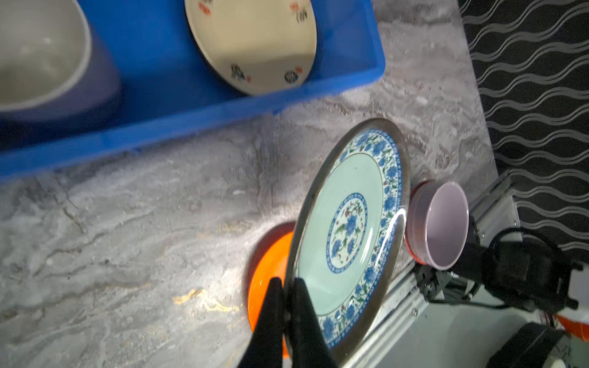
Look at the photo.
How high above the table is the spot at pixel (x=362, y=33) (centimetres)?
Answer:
9
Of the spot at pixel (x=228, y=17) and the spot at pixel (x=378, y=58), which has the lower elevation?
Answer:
spot at pixel (x=228, y=17)
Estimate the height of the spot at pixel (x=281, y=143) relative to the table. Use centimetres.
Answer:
0
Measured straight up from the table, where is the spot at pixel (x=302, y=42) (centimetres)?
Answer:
3
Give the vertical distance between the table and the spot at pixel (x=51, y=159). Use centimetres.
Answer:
10
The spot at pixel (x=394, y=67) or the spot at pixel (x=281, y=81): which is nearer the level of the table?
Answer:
spot at pixel (x=394, y=67)
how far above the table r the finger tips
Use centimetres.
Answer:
17
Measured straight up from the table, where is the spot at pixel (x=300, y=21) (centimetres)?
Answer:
3
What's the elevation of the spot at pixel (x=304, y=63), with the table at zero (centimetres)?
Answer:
3
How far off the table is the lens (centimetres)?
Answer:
26
